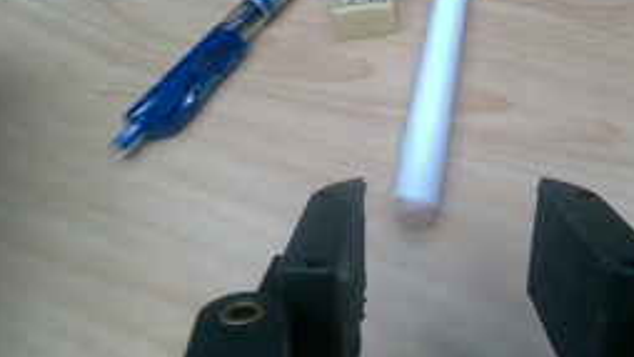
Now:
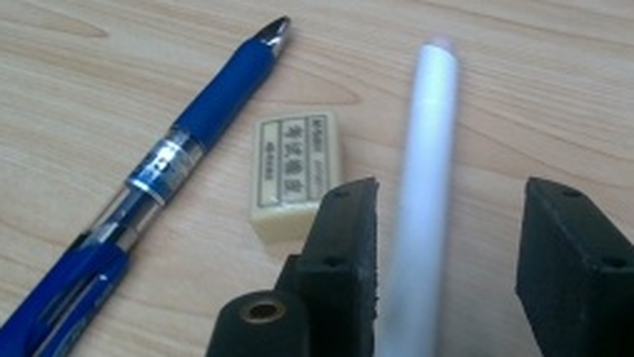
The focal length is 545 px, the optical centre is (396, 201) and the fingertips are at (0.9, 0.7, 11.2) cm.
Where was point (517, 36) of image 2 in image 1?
out of view
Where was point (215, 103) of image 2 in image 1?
out of view
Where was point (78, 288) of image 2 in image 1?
[216, 56]
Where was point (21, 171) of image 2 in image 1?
[163, 9]
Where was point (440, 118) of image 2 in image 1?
out of view
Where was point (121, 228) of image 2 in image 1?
[243, 24]
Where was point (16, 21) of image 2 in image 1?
out of view
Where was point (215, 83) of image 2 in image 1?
out of view
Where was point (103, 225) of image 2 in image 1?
[232, 20]
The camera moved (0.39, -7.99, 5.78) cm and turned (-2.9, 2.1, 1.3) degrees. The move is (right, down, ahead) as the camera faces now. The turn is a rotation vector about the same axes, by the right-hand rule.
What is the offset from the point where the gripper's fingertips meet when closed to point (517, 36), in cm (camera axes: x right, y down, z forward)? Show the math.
Same point in image 1: out of view, so can't triangulate
Depth ≈ 17.5 cm
Right of the camera = (x − centre x) × depth / focal length = (517 − 396) × 17.5 / 545 = 3.9 cm
Down from the camera = (y − centre y) × depth / focal length = (36 − 201) × 17.5 / 545 = -5.3 cm
Offset = (right, down, depth) − fingertips = (3.9, -5.3, 17.5) − (0.9, 0.7, 11.2) = (3.0, -6.0, 6.3) cm
Between the fingers? no
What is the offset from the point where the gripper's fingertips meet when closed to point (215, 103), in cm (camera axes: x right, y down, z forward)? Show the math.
Same point in image 1: out of view, so can't triangulate
Depth ≈ 15.6 cm
Right of the camera = (x − centre x) × depth / focal length = (215 − 396) × 15.6 / 545 = -5.2 cm
Down from the camera = (y − centre y) × depth / focal length = (103 − 201) × 15.6 / 545 = -2.8 cm
Offset = (right, down, depth) − fingertips = (-5.2, -2.8, 15.6) − (0.9, 0.7, 11.2) = (-6.1, -3.5, 4.4) cm
Between the fingers? no
